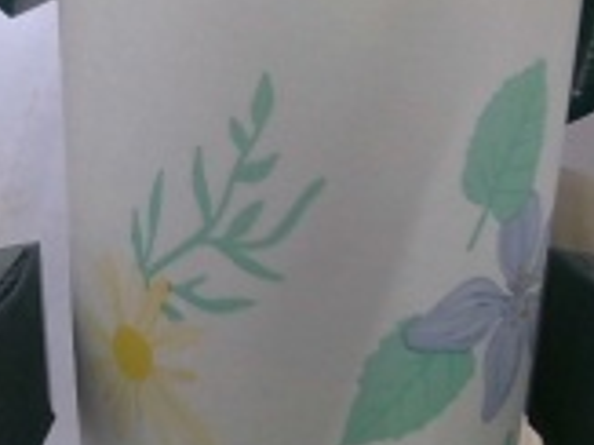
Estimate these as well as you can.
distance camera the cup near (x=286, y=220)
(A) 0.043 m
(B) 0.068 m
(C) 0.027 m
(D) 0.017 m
B
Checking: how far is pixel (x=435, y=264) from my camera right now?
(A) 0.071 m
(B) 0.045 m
A
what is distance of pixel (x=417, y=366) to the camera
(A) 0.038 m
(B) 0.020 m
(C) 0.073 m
C
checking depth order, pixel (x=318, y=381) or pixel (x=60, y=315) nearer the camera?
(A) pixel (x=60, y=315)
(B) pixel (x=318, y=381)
B
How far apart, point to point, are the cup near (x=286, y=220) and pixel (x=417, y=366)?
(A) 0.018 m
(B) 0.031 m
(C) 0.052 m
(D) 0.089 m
A
